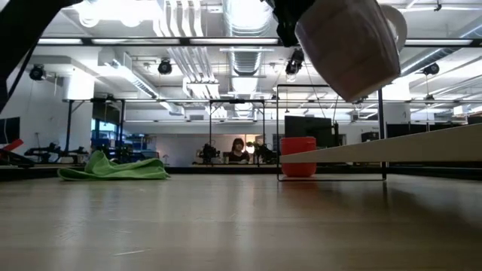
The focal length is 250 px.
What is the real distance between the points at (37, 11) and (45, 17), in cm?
1.5
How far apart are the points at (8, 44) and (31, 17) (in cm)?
5.3
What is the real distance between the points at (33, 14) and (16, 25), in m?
0.029
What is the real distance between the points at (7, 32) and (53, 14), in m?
0.070
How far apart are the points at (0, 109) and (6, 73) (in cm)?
6.1
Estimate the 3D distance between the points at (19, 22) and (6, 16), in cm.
2.1
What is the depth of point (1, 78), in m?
0.388
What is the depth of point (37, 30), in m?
0.390
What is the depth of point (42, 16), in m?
0.385
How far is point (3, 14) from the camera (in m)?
0.364
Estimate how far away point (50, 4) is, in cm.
38.4
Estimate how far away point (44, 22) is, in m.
0.392
